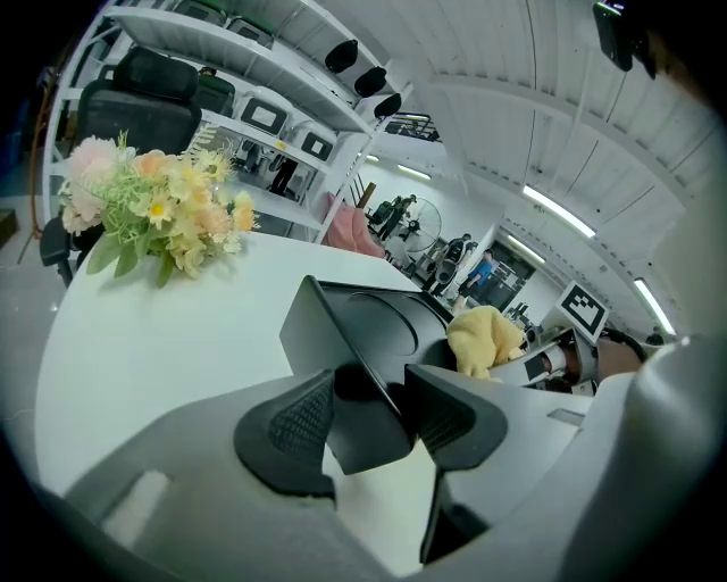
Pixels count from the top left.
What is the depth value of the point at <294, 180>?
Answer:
About 361.4 cm
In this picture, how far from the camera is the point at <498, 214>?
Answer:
About 345.3 cm
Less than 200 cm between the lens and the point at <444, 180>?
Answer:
No
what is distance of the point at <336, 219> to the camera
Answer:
About 176.1 cm
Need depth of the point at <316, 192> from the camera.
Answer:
About 157.2 cm
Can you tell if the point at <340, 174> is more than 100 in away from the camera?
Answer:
No
